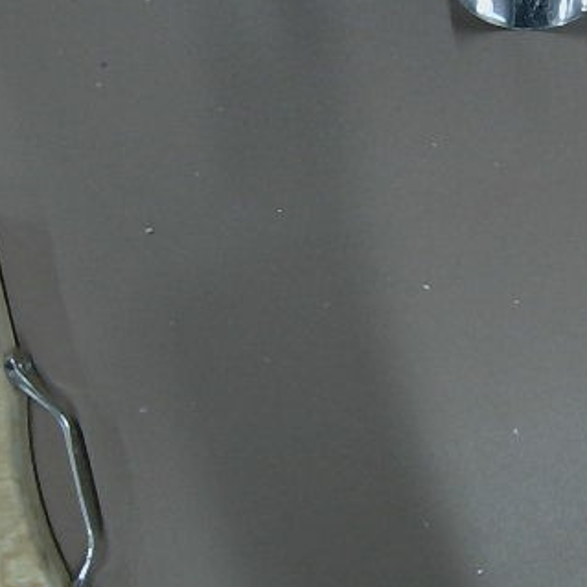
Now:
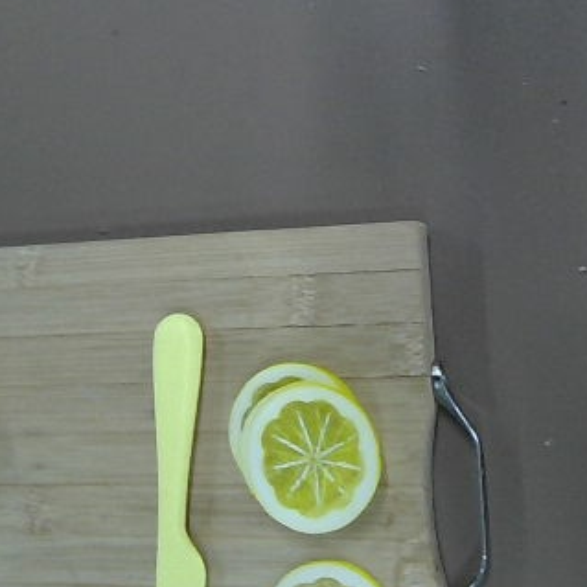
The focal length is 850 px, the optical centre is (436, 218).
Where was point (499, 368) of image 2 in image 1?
[85, 345]
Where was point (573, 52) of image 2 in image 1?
[104, 11]
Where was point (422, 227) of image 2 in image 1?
out of view
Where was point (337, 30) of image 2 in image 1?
out of view
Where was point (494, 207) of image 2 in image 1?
[52, 181]
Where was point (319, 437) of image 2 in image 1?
out of view
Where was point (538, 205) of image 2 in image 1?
[95, 172]
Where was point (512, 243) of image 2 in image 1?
[76, 216]
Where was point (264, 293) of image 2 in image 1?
out of view
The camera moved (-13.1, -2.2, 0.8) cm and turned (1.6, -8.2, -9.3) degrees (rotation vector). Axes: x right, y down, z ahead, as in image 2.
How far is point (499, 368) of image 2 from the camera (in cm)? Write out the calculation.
Same point in image 1: (85, 345)
Lens distortion: small
Corrected for the turn = (85, 345) rotated by (-1.6, 8.2, 9.3) degrees = (202, 316)
Parallax in x = 202 - 499 = -297 px
Pixels from centre = 202 - 436 = -234 px
Depth = (focal length * move right - pixels from centre * move ahead) / parallax = (850 * (-13.1) - (-234) * 0.8) / (-297) = (-11135 - (-187.2)) / (-297) = -10947.8 / (-297) = 36.9 cm
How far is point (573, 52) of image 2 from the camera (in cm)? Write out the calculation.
Same point in image 1: (104, 11)
Lens distortion: small
Corrected for the turn = (104, 11) rotated by (-1.6, 8.2, 9.3) degrees = (272, 5)
Parallax in x = 272 - 573 = -301 px
Pixels from centre = 272 - 436 = -164 px
Depth = (focal length * move right - pixels from centre * move ahead) / parallax = (850 * (-13.1) - (-164) * 0.8) / (-301) = (-11135 - (-131.2)) / (-301) = -11003.8 / (-301) = 36.6 cm
